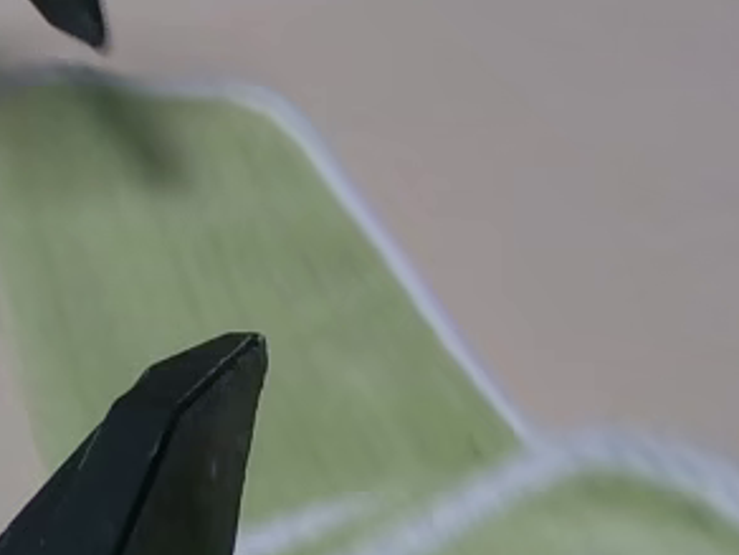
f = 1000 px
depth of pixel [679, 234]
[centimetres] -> 37.7
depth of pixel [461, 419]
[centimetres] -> 28.0
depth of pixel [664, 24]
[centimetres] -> 54.3
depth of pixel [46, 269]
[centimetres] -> 32.1
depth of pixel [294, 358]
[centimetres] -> 29.1
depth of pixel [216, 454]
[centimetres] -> 11.1
